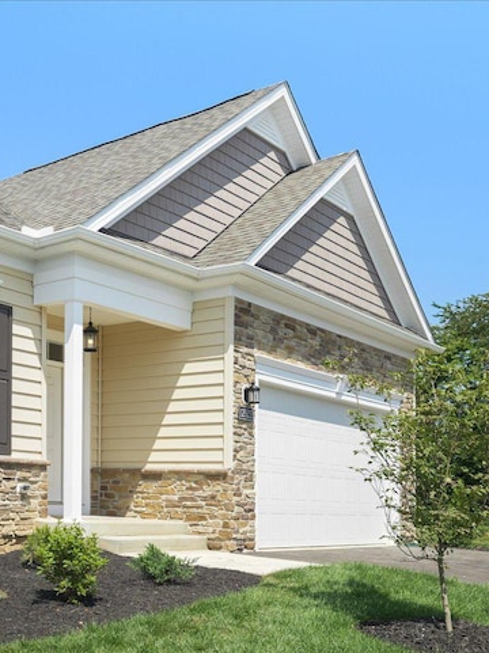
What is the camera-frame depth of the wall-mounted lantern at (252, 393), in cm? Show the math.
Opposite edges: (253, 380), (253, 406)
Actual span across the view ≈ 36.1 cm
Span in the image = 406 − 380 = 26 px
Focal length ≈ 950 px
Depth = focal length × actual span ÷ span in the image = 950 × 36.1 ÷ 26 = 1319.0 cm
